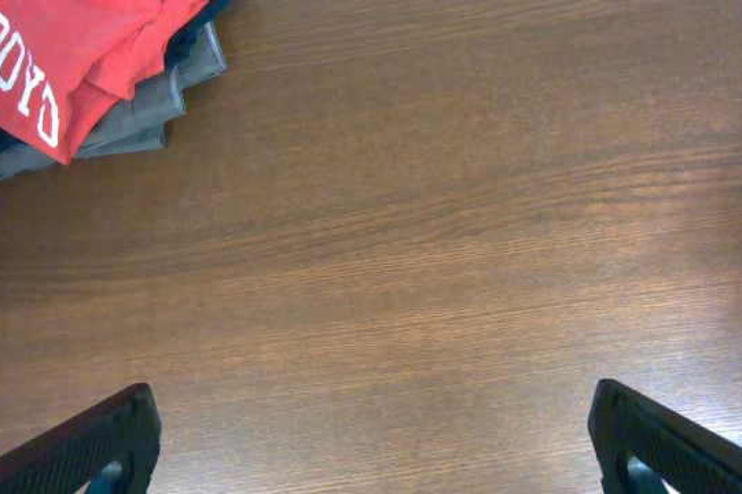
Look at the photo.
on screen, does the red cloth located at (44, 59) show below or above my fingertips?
above
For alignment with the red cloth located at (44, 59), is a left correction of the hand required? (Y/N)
Y
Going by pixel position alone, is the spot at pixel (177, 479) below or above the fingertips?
below
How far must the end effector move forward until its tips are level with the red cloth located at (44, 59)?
274 mm
